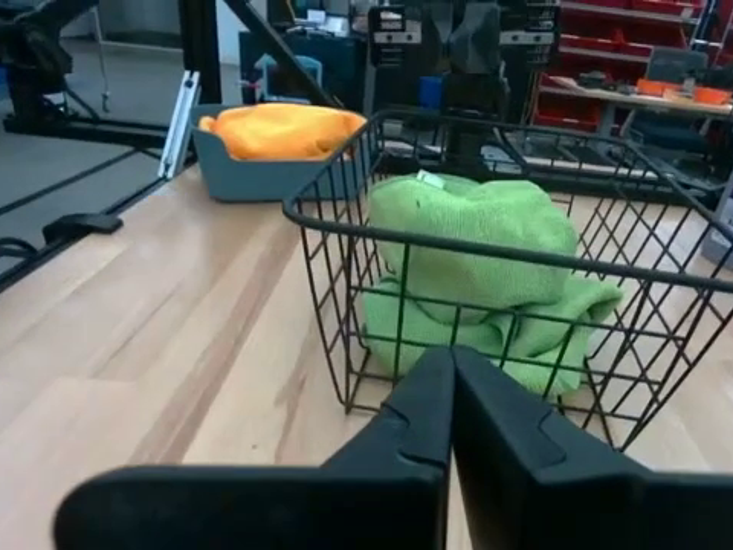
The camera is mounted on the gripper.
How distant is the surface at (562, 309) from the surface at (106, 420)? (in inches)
Approx. 10.2 in
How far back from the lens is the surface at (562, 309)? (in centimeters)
Approx. 28.9 cm
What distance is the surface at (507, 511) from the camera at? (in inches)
Approx. 2.6 in
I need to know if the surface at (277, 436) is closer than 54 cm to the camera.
Yes
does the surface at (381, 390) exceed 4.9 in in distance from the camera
Yes
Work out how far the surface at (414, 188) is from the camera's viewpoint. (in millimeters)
Approx. 326 mm
